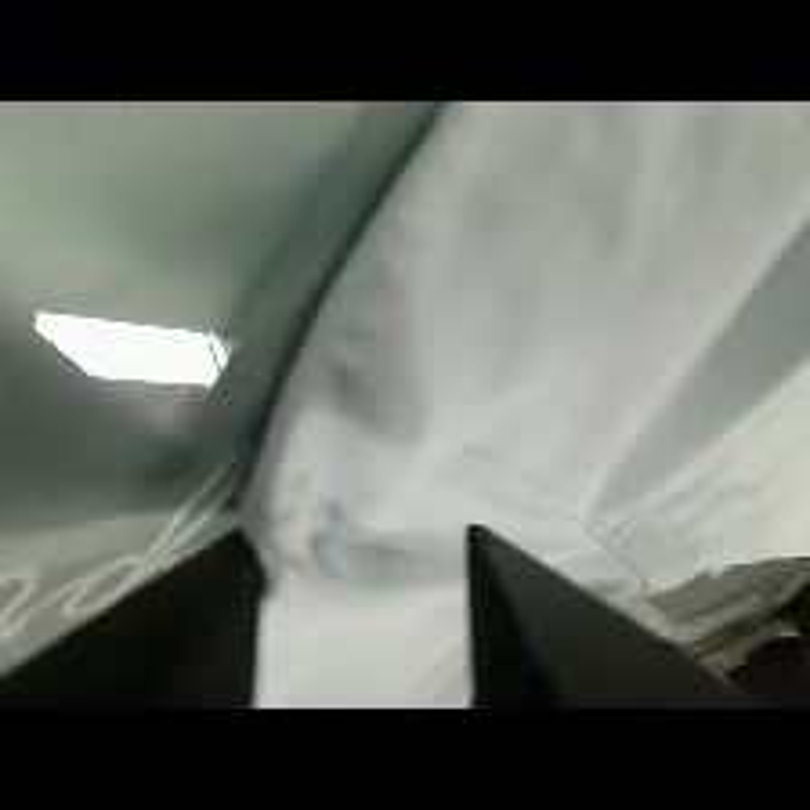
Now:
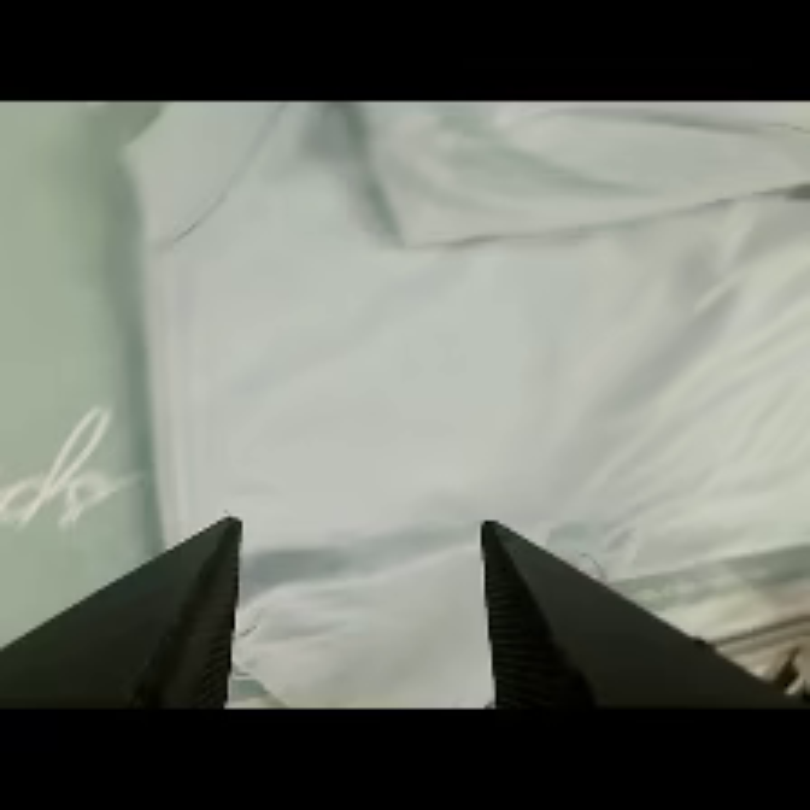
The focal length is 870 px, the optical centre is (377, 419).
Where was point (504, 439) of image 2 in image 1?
[627, 488]
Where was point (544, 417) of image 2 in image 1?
[667, 465]
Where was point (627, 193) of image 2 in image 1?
out of view
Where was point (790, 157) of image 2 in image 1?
out of view
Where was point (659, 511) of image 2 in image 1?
[694, 561]
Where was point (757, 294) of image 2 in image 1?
out of view
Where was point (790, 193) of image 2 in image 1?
out of view
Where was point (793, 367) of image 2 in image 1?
out of view
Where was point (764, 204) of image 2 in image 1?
out of view
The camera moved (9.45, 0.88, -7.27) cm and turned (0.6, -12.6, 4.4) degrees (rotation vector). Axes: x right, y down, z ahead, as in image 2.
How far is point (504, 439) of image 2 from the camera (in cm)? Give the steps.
In image 1: (627, 488)
Lens distortion: small
Corrected for the turn = (627, 488) rotated by (-0.6, 12.6, -4.4) degrees = (858, 475)
Disparity in x = 858 - 504 = 354 px
Pixels from centre = 858 - 377 = 481 px
Depth = (focal length * move right - pixels from centre * move ahead) / disparity = (870 * 9.45 - 481 * (-7.27)) / 354 = (8221.5 - (-3496.87)) / 354 = 11718.37 / 354 = 33.1 cm
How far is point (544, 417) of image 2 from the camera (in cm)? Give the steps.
In image 1: (667, 465)
Lens distortion: small
Corrected for the turn = (667, 465) rotated by (-0.6, 12.6, -4.4) degrees = (904, 447)
Disparity in x = 904 - 544 = 360 px
Pixels from centre = 904 - 377 = 527 px
Depth = (focal length * move right - pixels from centre * move ahead) / disparity = (870 * 9.45 - 527 * (-7.27)) / 360 = (8221.5 - (-3831.29)) / 360 = 12052.79 / 360 = 33.5 cm
